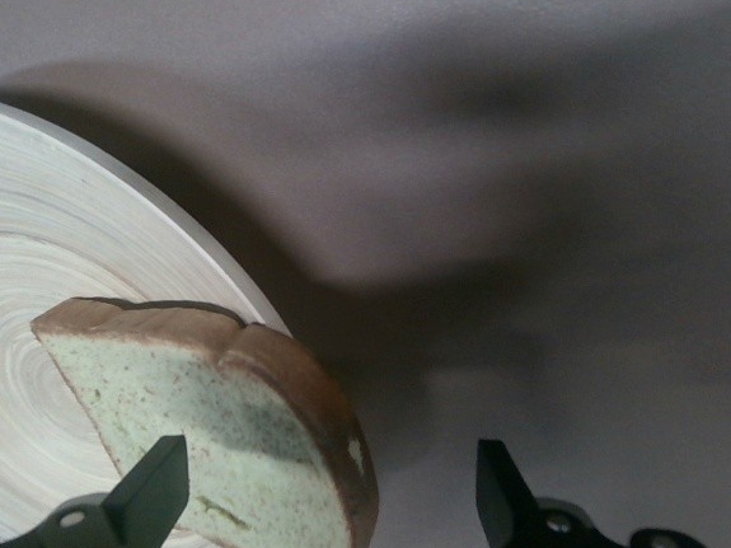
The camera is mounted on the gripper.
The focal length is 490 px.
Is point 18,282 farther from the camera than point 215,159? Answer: yes
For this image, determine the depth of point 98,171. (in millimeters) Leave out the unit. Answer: 156
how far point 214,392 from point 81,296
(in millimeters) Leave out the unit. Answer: 98
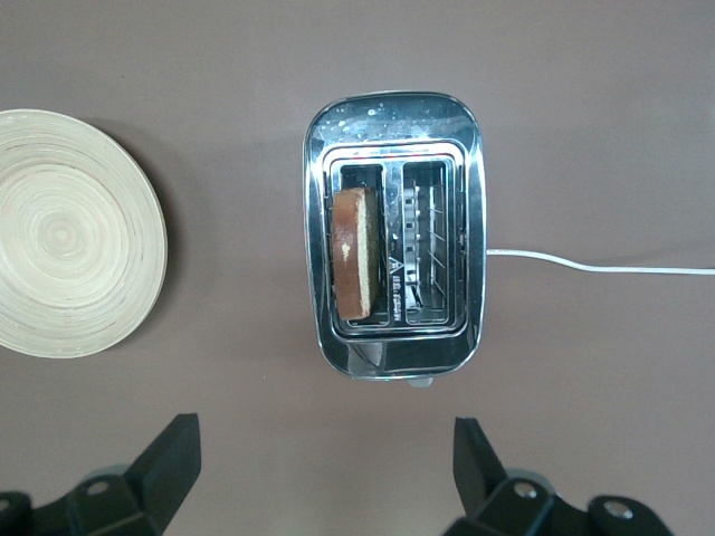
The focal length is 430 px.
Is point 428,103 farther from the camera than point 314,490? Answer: no
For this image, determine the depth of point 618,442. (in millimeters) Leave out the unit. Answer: 597
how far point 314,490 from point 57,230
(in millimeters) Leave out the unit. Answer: 495
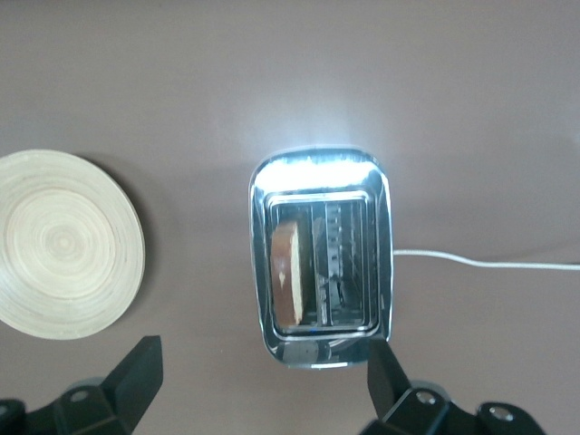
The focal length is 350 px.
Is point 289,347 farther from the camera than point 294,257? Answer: yes
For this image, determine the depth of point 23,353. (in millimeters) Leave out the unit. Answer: 617
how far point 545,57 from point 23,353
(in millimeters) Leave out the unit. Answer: 982
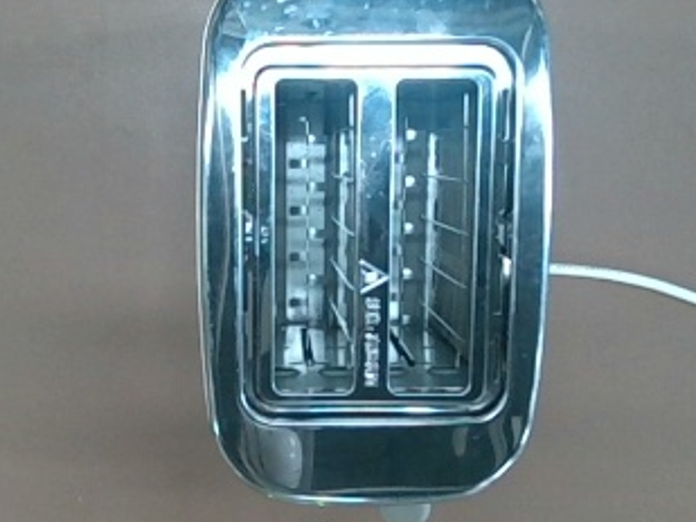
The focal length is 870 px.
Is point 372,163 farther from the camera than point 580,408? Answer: no
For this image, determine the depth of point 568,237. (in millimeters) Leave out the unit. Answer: 584
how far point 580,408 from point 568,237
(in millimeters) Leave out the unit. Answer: 115
